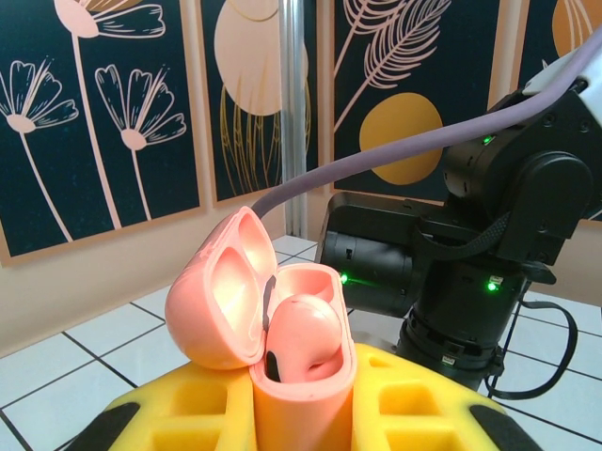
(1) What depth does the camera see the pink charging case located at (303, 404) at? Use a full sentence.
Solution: The estimated depth of the pink charging case located at (303, 404) from the camera is 64 millimeters.
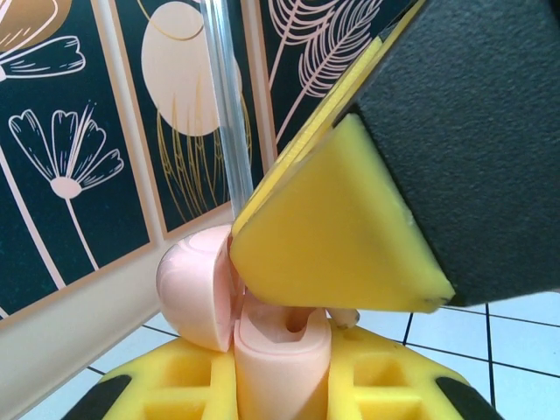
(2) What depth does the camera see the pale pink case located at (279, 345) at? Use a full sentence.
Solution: The estimated depth of the pale pink case located at (279, 345) from the camera is 65 millimeters.
